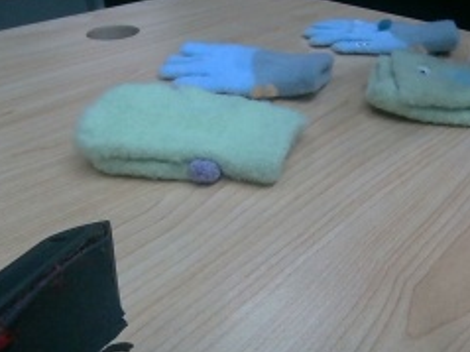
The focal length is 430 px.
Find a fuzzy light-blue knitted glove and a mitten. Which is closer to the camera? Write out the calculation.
Fuzzy light-blue knitted glove: at (354, 36), depth ≈ 38.4 cm
Mitten: at (236, 69), depth ≈ 31.7 cm
Compare the depths: 31.7 < 38.4
Closer to the camera: mitten
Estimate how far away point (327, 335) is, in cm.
15.1
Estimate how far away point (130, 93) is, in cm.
23.8
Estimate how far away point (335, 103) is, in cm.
29.7
